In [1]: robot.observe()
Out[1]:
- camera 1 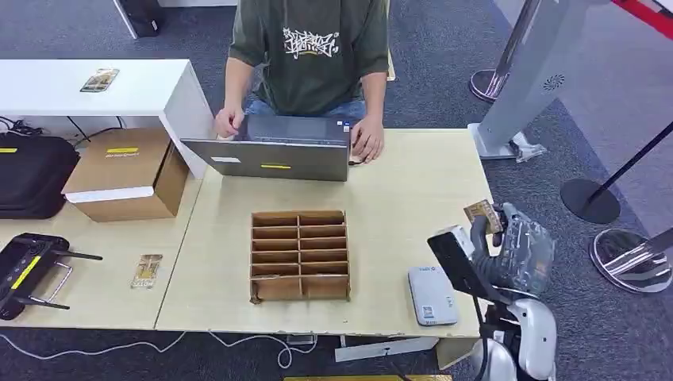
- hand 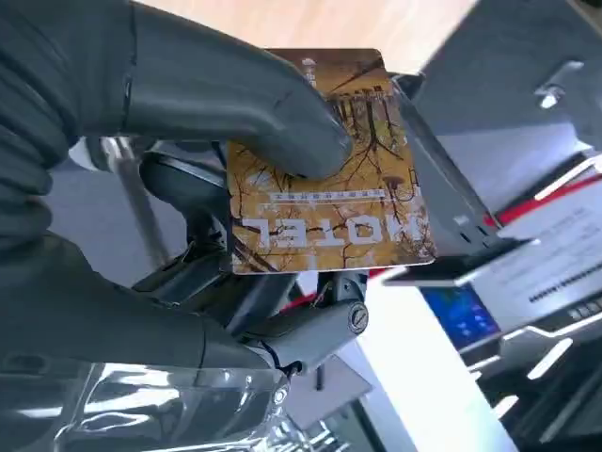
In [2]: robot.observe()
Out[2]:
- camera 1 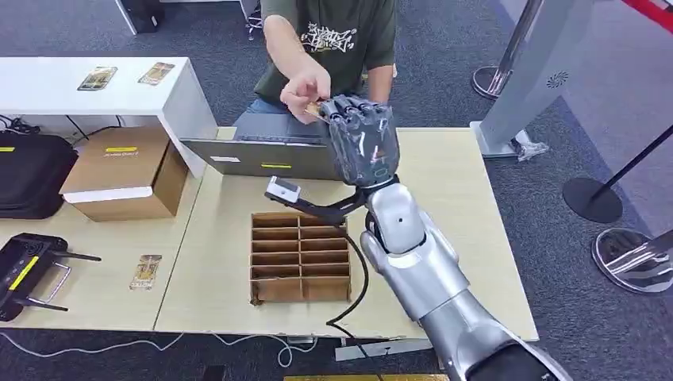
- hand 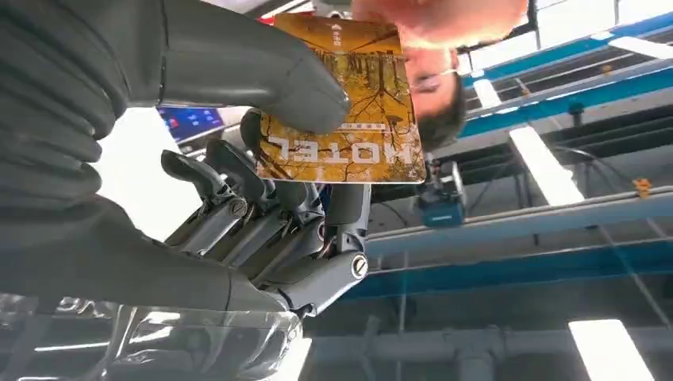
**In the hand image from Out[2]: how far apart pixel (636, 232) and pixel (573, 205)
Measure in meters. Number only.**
0.62

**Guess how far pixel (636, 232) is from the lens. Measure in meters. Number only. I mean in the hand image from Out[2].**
2.34

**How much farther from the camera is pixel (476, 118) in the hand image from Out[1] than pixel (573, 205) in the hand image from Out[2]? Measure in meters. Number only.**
0.70

